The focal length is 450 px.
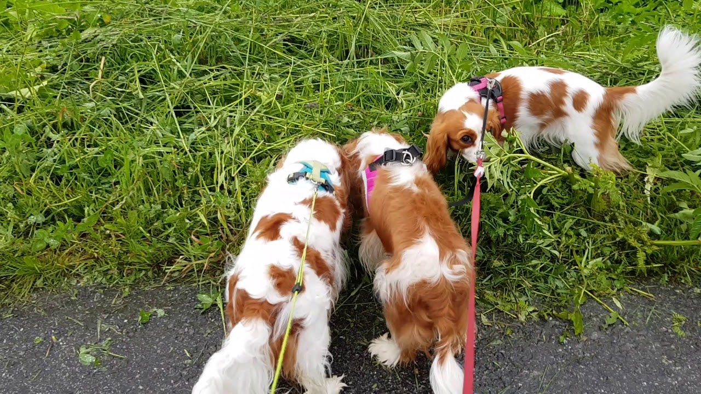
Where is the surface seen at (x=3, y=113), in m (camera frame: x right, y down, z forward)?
(-2.50, -0.61, 3.24)

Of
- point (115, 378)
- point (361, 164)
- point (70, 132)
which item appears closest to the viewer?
point (115, 378)

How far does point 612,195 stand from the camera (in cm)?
257

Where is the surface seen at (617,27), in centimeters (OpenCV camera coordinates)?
(245, -156, 414)

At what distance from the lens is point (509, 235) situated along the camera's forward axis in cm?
262

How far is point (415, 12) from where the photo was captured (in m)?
4.21

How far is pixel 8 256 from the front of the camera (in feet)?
8.36

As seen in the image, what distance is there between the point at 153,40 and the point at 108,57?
1.22 ft

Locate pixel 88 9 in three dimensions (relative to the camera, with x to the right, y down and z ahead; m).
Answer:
(-2.28, -1.63, 3.92)

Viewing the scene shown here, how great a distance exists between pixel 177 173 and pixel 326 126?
105 cm

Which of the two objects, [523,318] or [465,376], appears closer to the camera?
[465,376]

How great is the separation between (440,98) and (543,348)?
1.85m

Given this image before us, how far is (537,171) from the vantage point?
2.67 metres

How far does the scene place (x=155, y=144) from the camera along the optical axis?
3.08 m

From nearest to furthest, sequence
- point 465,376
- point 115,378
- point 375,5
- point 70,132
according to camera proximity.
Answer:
point 465,376 → point 115,378 → point 70,132 → point 375,5

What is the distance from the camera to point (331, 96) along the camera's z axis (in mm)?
3371

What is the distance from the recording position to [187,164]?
9.73 feet

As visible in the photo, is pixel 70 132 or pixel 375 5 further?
pixel 375 5

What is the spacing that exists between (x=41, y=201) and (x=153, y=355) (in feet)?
4.36

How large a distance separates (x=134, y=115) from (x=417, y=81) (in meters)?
2.12

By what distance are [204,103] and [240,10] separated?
3.76 feet

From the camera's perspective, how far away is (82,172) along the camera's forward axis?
116 inches
